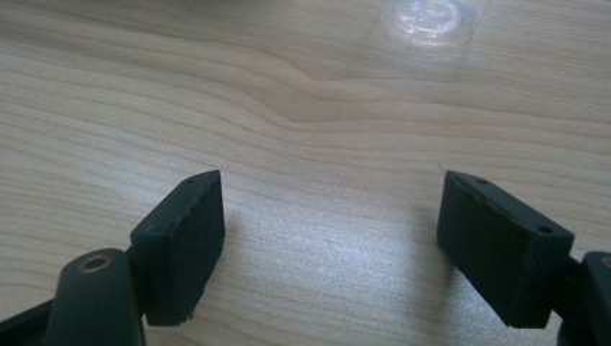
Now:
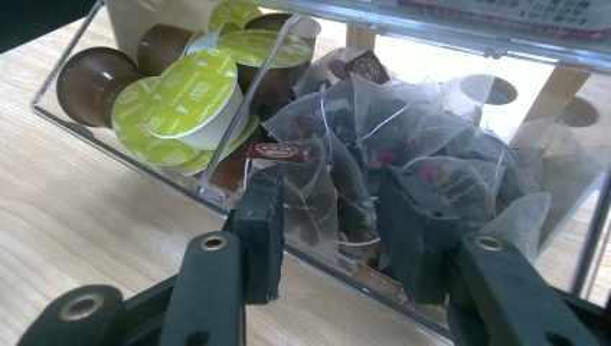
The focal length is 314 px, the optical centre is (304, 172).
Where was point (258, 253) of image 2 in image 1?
on the gripper
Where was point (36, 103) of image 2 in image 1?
out of view
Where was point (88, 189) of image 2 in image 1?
out of view
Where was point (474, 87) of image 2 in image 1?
out of view
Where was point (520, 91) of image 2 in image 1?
out of view
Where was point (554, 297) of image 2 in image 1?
on the gripper
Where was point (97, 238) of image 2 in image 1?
out of view
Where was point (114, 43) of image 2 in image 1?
out of view
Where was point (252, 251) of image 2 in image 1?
on the gripper
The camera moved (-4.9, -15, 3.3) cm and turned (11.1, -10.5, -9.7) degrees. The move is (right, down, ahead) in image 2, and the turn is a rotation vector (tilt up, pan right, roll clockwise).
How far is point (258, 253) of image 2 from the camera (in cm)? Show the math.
Same point in image 1: it moves with the camera, so can't triangulate
Depth ~ 7.5 cm
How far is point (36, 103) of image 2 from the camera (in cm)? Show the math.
Same point in image 1: out of view, so can't triangulate
Depth ~ 17.6 cm
